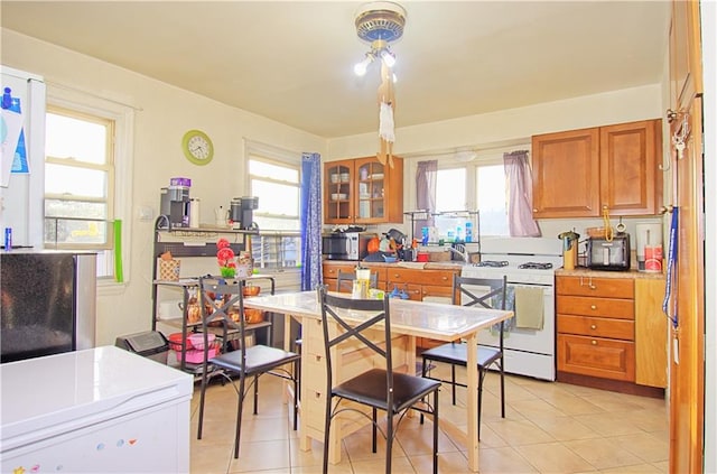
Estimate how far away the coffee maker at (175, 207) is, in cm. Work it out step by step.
Edge pixels: (174, 187), (174, 228)
Real size ≈ 33.8 cm
Size in the image = 228 − 187 = 41 px
Focal length ≈ 410 px
Distance = focal length × real size ÷ size in the image = 410 × 33.8 ÷ 41 = 338.0 cm
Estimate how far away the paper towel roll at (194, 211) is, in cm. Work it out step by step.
Edge pixels: (194, 198), (194, 228)
Real size ≈ 25.3 cm
Size in the image = 228 − 198 = 30 px
Distance = focal length × real size ÷ size in the image = 410 × 25.3 ÷ 30 = 345.8 cm
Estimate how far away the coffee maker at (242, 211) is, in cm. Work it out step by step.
Edge pixels: (244, 196), (245, 229)
Real size ≈ 32.3 cm
Size in the image = √((245 − 244)² + (229 − 196)²) = 33 px
Distance = focal length × real size ÷ size in the image = 410 × 32.3 ÷ 33 = 401.3 cm
